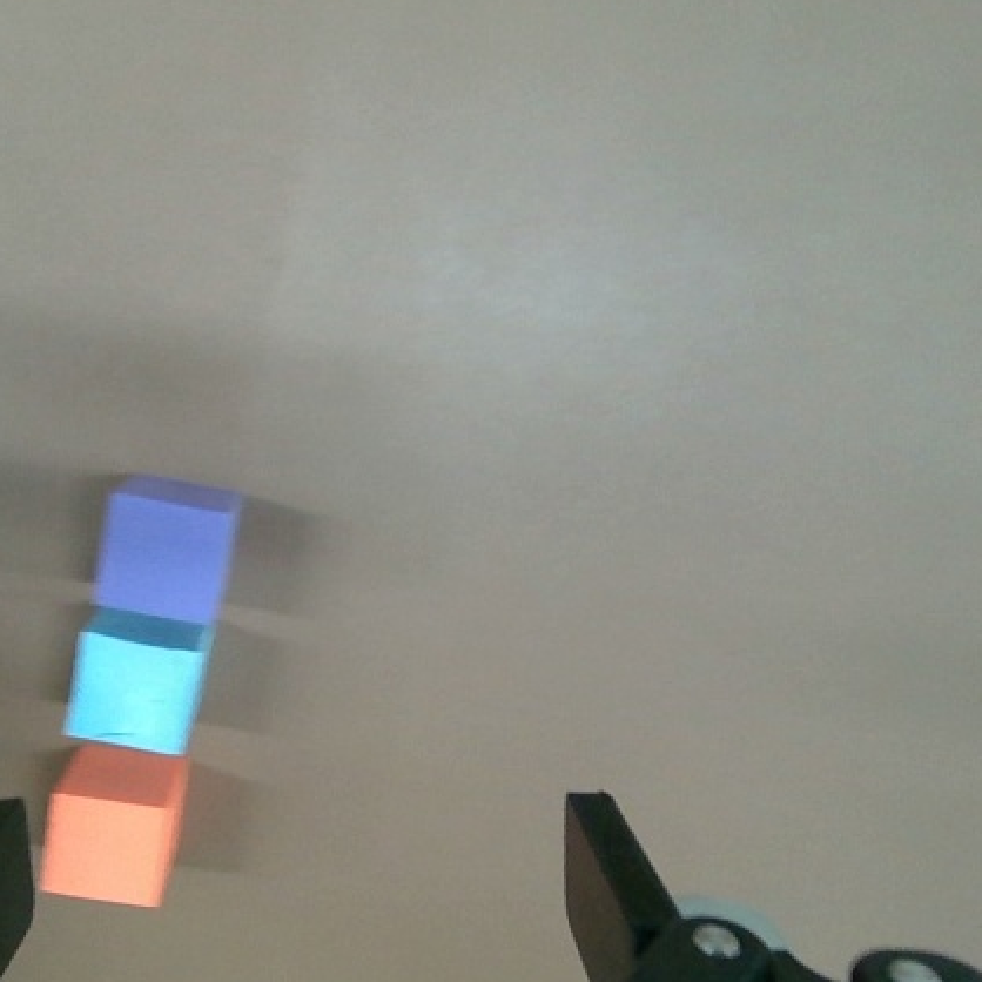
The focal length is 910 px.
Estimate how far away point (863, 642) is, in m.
0.537
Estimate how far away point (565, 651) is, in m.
0.534
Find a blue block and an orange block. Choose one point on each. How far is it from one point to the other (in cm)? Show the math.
Blue block: pixel (142, 666), depth ≈ 46.9 cm
Orange block: pixel (120, 795), depth ≈ 49.3 cm
Gap in the image plane ≈ 7.7 cm
Depth gap = 49.3 - 46.9 = 2.4 cm
Distance = √(gap in the image plane² + depth gap²) = √(7.7² + 2.4²) = 8.1 cm
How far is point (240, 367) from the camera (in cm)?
49.9
